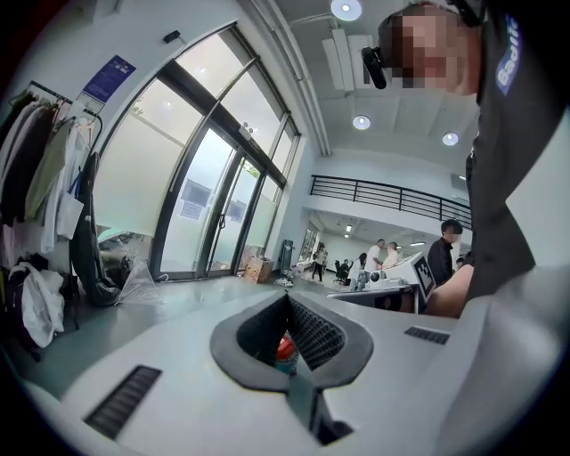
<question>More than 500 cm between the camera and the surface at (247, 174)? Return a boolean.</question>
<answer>False</answer>
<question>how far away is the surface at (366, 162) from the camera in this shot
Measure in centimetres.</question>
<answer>400.4 cm</answer>
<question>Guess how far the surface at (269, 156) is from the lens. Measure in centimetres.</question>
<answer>290.2 cm</answer>
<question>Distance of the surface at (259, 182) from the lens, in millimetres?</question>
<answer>2855 mm</answer>
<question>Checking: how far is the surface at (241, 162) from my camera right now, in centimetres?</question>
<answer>227.2 cm</answer>
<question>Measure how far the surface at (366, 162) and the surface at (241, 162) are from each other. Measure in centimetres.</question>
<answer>414.0 cm</answer>
